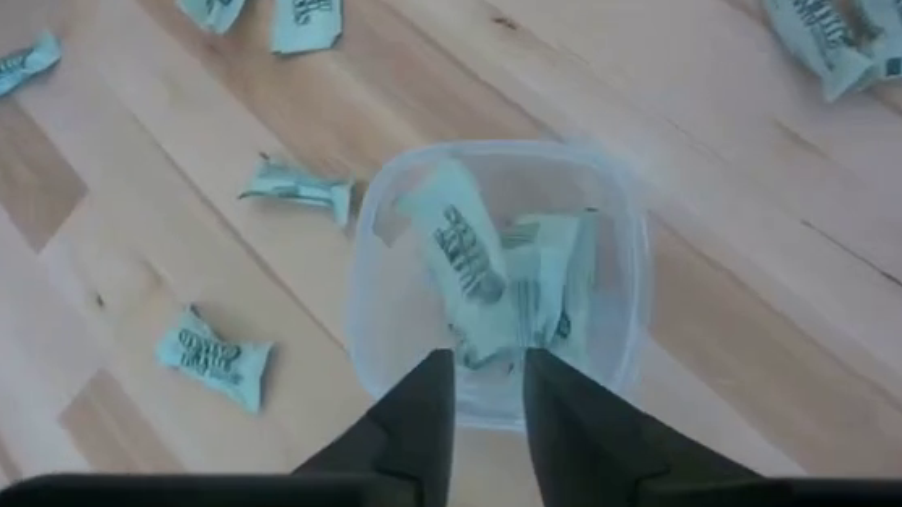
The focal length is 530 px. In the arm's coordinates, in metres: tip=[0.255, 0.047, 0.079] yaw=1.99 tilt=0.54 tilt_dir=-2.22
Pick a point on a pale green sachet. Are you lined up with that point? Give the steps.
Pale green sachet: pixel (7, 73)
Going straight down, the gripper lands at: (510, 361)
Offset right in the picture ≈ -0.289 m
Offset up in the picture ≈ 0.150 m
Picture right, in the arm's axes = (cos(yaw), sin(yaw)) = (cos(1.99), sin(1.99)) = (-0.407, 0.913)
Picture up, in the arm's axes = (-sin(yaw), cos(yaw)) = (-0.913, -0.407)
Move = offset right × picture right + offset up × picture up = -0.289 × (-0.407, 0.913) + 0.150 × (-0.913, -0.407) = (-0.019, -0.325) m
New position = tip + move = (0.255, 0.047) + (-0.019, -0.325) = (0.236, -0.278) m
Length of the move = √((-0.019)² + (-0.325)²) = 0.326 m
Lined up (within 0.02 m)? 0.326 ≥ 0.02, so no
